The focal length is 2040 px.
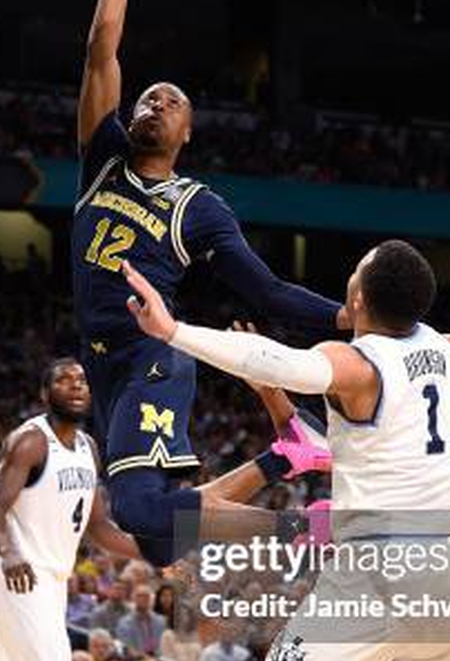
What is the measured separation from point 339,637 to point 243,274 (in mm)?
1604

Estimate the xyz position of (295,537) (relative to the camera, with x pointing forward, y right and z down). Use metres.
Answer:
(7.59, 0.26, 0.77)

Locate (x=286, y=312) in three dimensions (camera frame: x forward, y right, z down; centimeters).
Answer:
(699, 21, -6)

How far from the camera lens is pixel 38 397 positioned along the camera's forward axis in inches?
982

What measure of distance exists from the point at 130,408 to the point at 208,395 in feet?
63.4

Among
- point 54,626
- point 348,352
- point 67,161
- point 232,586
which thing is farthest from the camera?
point 67,161

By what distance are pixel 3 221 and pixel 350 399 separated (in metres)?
25.8

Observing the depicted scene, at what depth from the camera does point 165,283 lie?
7.20 m

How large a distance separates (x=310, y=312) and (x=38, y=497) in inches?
115

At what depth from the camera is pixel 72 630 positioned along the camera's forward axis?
14.9m

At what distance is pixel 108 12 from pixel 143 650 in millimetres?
9187

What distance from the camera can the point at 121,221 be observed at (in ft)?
23.6

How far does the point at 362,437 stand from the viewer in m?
6.18

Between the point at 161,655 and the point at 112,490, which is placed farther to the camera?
the point at 161,655

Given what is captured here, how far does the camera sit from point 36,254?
29546 millimetres

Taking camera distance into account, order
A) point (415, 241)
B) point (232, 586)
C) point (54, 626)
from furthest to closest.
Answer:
1. point (415, 241)
2. point (232, 586)
3. point (54, 626)

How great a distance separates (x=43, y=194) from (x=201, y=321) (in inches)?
109

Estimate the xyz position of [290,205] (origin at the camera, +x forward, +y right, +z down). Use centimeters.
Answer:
(2822, 91, -172)

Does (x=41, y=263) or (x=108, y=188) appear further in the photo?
(x=41, y=263)

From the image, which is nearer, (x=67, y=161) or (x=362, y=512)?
(x=362, y=512)

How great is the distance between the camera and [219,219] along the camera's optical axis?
23.9 ft

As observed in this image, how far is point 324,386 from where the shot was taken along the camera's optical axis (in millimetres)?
5951

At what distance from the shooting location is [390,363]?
20.1 feet
